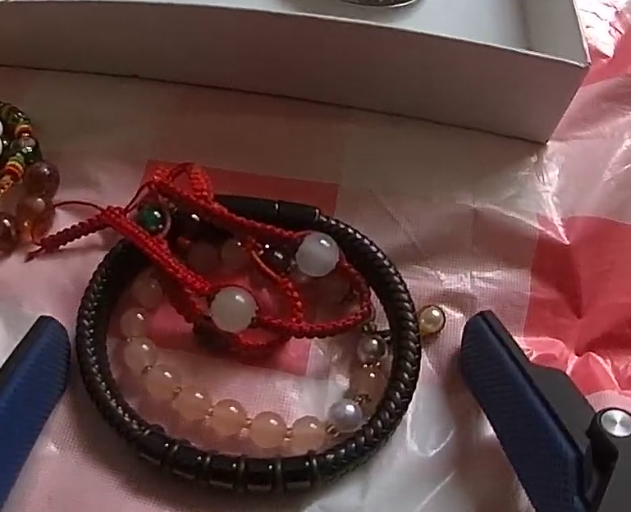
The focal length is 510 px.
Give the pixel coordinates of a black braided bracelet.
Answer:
[229,464]

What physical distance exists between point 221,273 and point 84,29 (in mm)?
95

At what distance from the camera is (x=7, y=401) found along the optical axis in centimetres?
7.9

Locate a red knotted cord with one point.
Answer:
(262, 281)

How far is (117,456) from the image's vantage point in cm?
10.0

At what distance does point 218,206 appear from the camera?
0.122 metres

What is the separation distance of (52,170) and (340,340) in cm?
9.6

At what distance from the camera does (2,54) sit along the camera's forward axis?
15.7 cm

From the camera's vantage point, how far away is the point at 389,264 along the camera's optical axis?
118mm

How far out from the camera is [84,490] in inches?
3.68

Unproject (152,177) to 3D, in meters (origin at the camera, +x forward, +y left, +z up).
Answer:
(0.137, 0.046, 0.022)

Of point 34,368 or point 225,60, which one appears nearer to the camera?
point 34,368

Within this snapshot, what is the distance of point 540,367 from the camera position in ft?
0.299

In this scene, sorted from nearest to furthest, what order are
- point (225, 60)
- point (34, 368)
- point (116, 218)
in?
point (34, 368)
point (116, 218)
point (225, 60)

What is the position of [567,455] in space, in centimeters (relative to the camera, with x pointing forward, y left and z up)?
(7.2, -4.2, -3.4)

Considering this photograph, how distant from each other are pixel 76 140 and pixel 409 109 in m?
0.105

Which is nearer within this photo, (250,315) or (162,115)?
(250,315)

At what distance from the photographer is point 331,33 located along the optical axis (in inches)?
5.06

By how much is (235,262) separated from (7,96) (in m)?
0.115
